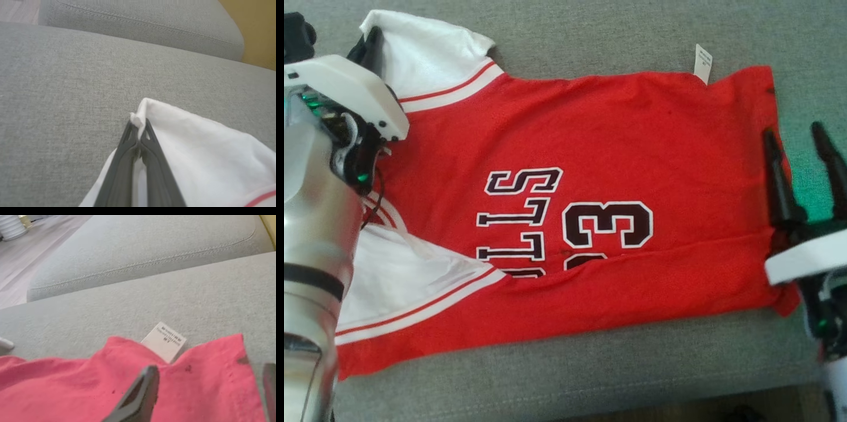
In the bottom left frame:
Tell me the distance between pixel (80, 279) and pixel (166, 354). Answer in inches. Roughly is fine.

17

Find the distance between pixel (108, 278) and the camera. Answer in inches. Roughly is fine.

23

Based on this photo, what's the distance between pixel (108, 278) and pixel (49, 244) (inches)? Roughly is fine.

89

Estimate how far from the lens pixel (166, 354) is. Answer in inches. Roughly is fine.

8

